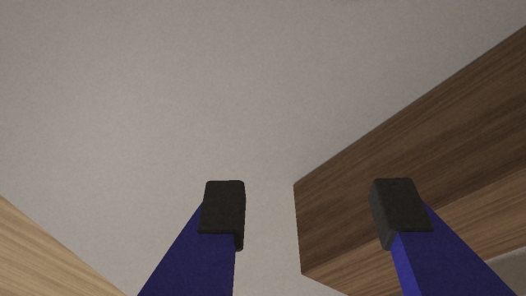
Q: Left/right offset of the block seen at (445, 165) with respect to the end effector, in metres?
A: Right by 0.048 metres.
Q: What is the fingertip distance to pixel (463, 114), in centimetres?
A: About 6.4 centimetres.
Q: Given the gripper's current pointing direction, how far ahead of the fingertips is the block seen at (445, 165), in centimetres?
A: About 1.5 centimetres.
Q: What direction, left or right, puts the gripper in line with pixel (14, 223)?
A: Left.
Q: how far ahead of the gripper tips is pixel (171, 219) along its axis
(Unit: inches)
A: About 2.0 inches.
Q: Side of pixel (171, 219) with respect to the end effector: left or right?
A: Left.
